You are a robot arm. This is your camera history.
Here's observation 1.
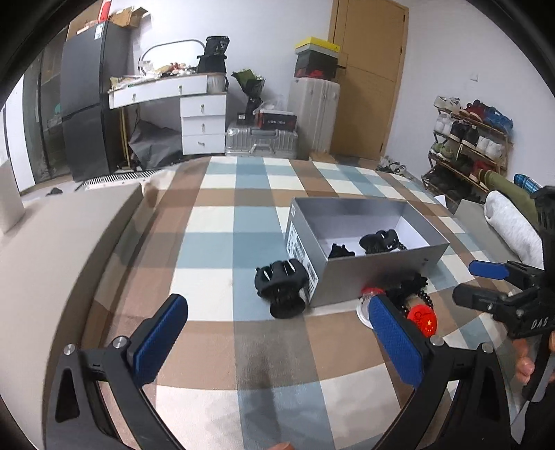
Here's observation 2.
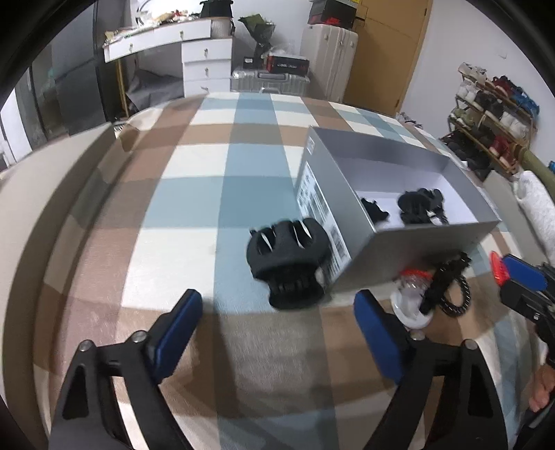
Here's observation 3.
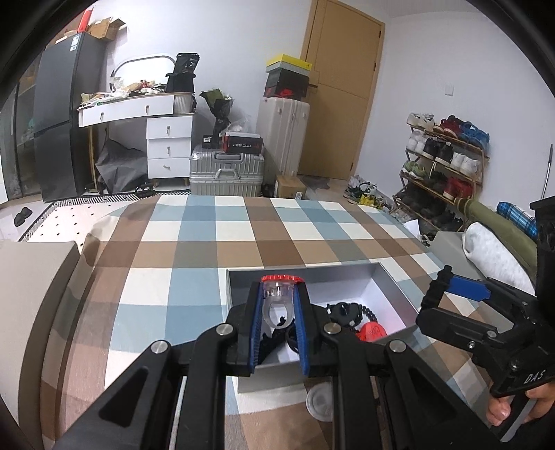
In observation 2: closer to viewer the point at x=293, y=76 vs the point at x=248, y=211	the point at x=248, y=211
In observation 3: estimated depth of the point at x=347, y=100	71.1 inches
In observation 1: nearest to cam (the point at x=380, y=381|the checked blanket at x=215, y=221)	the point at x=380, y=381
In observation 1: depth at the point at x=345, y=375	5.6 inches
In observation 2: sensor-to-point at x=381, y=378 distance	3.8 inches
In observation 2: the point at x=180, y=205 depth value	6.3 inches
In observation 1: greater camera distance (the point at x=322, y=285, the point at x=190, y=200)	the point at x=190, y=200
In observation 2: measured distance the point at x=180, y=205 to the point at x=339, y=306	5.6 inches
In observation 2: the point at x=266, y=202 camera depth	6.9 inches
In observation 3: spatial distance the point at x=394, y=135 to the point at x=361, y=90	24.5 inches
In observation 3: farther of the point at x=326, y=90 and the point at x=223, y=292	the point at x=326, y=90
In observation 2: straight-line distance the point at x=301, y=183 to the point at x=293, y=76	47.7 inches
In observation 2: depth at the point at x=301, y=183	6.4 inches
